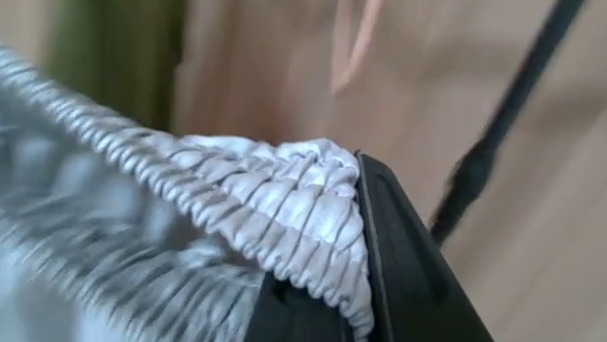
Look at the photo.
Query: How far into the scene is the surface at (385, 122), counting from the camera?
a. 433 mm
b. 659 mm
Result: b
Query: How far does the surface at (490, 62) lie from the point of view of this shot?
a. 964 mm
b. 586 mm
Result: b
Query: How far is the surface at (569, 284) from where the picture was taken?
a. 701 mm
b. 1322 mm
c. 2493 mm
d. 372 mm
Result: a
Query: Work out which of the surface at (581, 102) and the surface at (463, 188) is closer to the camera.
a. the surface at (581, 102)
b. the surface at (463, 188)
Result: b
